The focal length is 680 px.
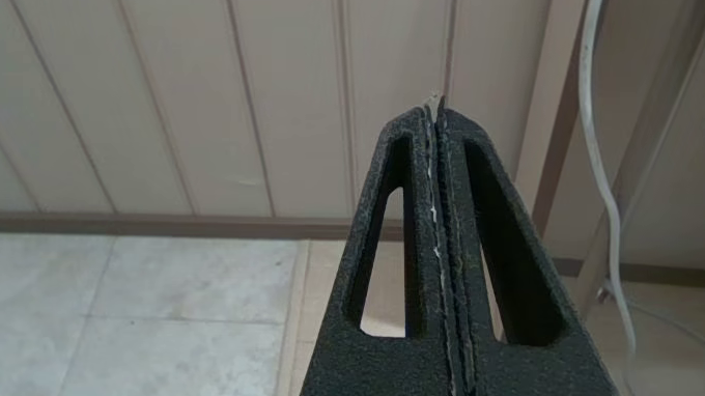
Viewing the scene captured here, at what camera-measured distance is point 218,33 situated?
0.72 m

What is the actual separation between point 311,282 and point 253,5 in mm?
405

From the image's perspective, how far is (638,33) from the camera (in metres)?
0.63

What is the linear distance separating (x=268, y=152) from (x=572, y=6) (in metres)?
0.43

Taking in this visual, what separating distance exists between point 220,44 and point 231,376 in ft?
1.36

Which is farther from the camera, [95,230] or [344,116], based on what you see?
[95,230]

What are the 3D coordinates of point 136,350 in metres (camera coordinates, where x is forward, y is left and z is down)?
(0.892, 0.280, 0.198)

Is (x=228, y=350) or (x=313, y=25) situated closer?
(x=313, y=25)

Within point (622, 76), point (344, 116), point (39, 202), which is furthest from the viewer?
point (39, 202)

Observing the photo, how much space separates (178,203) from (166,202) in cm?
1.8

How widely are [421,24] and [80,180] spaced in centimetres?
52.6

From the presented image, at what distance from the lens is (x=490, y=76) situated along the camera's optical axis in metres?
0.74

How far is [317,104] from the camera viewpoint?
2.591ft

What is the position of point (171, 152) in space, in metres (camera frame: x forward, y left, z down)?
(0.874, 0.234, -0.059)

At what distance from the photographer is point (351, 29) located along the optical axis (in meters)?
0.70

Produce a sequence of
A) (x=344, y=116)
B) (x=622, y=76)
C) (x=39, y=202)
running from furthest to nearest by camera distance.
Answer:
(x=39, y=202) > (x=344, y=116) > (x=622, y=76)

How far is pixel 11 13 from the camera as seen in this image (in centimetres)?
71.6

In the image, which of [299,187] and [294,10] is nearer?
[294,10]

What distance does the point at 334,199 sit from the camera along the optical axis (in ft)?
3.04

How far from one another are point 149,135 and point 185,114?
6.4 cm

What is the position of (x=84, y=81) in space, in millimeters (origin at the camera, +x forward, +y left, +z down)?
(786, 313, -137)

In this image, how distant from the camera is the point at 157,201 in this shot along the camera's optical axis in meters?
0.95

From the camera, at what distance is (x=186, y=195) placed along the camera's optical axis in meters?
0.94
